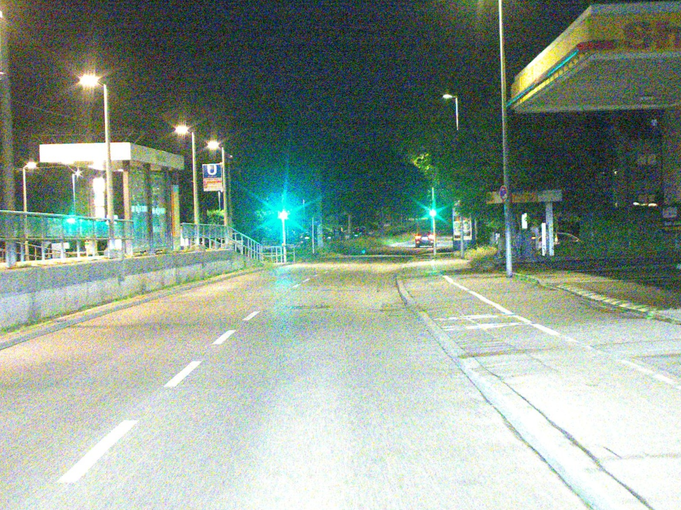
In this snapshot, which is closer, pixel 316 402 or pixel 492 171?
pixel 316 402

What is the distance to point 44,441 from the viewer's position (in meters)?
12.1

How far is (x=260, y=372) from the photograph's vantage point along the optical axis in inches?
705

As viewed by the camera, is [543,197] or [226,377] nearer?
[226,377]

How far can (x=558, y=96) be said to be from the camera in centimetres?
4137

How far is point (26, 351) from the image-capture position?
22.0 metres

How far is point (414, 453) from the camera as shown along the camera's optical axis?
10968 mm

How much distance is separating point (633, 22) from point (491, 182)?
1211 inches

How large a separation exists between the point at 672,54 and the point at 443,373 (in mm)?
16443

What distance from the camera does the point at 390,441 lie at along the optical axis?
11589mm

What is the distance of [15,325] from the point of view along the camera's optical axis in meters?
24.2

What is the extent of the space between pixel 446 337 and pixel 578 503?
13588 millimetres

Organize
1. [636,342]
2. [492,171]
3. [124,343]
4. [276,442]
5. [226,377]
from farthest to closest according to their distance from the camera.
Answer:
[492,171] → [124,343] → [636,342] → [226,377] → [276,442]

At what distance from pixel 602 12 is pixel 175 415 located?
20.6m

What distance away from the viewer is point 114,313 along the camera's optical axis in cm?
3036

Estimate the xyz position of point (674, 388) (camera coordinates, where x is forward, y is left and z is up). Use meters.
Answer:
(13.21, -2.73, -1.09)

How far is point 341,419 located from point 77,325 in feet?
48.2

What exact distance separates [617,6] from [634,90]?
978 centimetres

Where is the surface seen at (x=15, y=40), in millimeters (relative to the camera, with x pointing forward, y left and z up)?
(26560, 5360, 3519)

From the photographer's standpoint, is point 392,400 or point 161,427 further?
point 392,400

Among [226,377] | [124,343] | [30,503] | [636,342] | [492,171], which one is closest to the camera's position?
[30,503]

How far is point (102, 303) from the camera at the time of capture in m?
32.1

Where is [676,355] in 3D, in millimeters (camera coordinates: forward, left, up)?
(16591, -3457, -1024)
